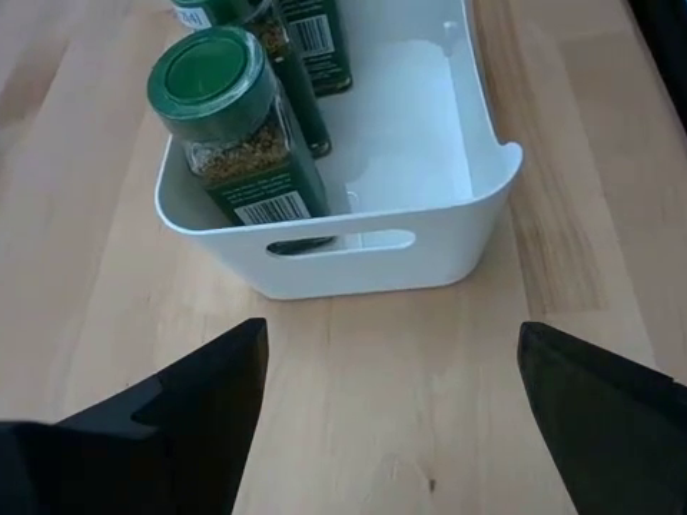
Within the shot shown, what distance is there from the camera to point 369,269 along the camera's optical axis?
0.20 metres

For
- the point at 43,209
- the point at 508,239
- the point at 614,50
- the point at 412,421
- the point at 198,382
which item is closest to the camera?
the point at 198,382

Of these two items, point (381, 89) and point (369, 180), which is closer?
point (369, 180)

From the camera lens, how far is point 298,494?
7.73 inches

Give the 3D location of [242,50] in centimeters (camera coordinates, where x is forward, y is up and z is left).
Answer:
(16.0, 7.1, 3.5)

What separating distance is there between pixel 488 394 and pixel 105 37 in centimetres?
40.7

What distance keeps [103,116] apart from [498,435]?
1.099ft

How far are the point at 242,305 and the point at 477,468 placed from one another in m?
0.14

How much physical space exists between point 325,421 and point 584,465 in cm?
14.3

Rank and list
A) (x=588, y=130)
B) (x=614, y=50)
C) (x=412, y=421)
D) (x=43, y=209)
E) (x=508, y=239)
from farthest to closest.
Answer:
(x=43, y=209) → (x=614, y=50) → (x=588, y=130) → (x=508, y=239) → (x=412, y=421)

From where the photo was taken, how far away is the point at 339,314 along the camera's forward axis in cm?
23.2

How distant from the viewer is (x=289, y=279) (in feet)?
0.68

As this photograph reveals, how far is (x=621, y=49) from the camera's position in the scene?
28.1 centimetres

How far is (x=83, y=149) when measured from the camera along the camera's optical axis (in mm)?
327

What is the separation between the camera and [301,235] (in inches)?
6.64

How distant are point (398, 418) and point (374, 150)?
15.0cm

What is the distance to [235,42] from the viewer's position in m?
0.16

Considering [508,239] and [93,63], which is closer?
[508,239]

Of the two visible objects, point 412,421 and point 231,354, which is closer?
point 231,354

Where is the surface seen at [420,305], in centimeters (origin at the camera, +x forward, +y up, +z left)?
(22.6, -2.3, -3.7)

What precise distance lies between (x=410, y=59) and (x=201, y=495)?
292mm

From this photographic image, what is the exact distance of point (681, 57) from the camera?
0.851 ft

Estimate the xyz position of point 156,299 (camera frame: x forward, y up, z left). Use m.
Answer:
(0.256, -0.024, 0.104)
